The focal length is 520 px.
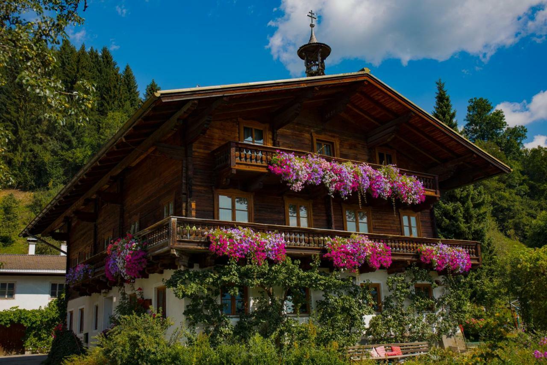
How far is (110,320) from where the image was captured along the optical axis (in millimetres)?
19906

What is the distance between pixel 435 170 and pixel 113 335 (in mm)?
17396

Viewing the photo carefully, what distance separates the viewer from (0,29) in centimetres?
1226

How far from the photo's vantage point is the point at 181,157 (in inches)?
747

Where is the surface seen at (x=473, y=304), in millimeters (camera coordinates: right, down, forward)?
(10161, 6203, 26531)

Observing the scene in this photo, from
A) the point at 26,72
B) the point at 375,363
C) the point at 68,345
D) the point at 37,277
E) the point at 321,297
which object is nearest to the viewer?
the point at 26,72

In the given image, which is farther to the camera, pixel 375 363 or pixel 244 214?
pixel 244 214

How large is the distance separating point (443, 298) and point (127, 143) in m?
14.9

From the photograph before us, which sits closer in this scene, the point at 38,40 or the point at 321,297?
the point at 38,40

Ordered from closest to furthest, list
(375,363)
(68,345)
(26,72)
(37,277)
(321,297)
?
(26,72)
(375,363)
(321,297)
(68,345)
(37,277)

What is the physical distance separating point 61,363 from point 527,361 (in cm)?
1671

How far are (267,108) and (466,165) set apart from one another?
11.4 metres

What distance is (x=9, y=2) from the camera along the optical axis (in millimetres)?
12953

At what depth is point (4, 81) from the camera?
41.8ft

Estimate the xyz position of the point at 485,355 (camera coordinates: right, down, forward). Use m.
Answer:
(4.68, 3.82, 11.56)

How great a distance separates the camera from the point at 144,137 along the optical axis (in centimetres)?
1958

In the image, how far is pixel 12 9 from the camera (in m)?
13.3

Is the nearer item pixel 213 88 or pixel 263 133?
pixel 213 88

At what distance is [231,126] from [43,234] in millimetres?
19149

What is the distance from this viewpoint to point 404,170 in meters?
23.1

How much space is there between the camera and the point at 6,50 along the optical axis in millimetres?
12562

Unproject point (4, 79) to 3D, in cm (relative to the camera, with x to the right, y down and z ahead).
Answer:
(-653, -249, 1268)

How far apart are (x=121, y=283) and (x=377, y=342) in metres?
10.5
